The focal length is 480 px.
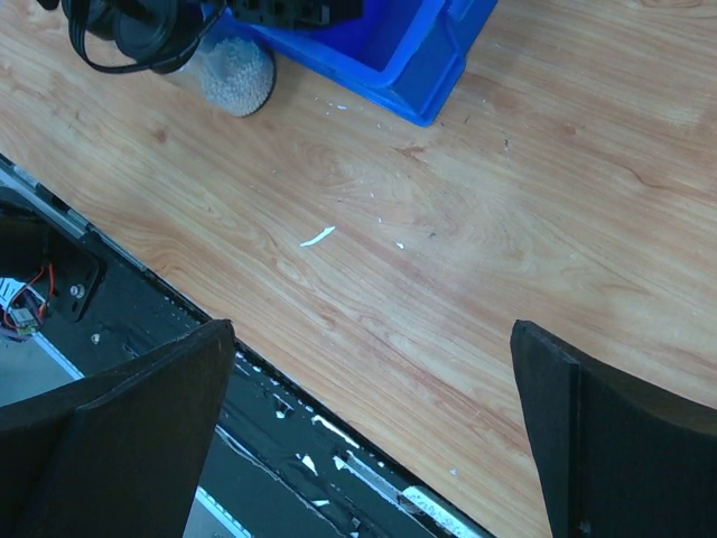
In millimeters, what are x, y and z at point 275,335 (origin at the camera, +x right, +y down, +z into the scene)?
(-68, 55, 402)

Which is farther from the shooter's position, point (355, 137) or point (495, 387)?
point (355, 137)

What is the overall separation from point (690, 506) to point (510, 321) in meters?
0.269

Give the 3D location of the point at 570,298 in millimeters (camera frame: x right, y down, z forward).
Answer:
(138, 19, 304)

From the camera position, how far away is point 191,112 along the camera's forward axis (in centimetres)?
46.3

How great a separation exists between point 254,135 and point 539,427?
373 millimetres

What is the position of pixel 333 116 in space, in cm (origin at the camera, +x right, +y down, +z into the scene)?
(-2.0, -12.5, 39.3)

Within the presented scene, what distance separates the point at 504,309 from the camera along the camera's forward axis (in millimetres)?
322

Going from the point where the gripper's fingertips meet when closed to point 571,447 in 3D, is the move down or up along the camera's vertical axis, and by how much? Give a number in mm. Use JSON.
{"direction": "down", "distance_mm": 18}

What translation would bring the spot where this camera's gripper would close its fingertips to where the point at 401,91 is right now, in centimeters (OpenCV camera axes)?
(2.2, -12.5, 13.8)

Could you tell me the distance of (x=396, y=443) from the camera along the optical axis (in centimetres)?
34.9

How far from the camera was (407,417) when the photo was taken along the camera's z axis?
346 millimetres

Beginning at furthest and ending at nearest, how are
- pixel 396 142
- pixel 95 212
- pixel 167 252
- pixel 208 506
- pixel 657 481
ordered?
pixel 95 212 → pixel 167 252 → pixel 208 506 → pixel 396 142 → pixel 657 481

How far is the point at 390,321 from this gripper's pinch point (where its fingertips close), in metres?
0.211

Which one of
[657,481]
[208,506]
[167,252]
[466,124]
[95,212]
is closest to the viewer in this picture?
[657,481]

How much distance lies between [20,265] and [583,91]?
0.534 m

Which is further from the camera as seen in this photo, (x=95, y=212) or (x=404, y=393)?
(x=95, y=212)

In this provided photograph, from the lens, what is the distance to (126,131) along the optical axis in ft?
1.643

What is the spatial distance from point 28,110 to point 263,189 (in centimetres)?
35.7

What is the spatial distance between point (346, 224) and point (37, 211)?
0.383m

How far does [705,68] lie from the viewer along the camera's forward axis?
279mm

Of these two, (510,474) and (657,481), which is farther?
(510,474)

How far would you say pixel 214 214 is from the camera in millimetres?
440

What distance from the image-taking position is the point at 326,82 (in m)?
0.399

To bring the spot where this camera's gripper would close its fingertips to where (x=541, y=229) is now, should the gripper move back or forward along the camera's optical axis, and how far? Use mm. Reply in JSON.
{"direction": "forward", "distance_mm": 166}

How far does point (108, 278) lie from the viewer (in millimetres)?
494

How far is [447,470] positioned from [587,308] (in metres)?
0.146
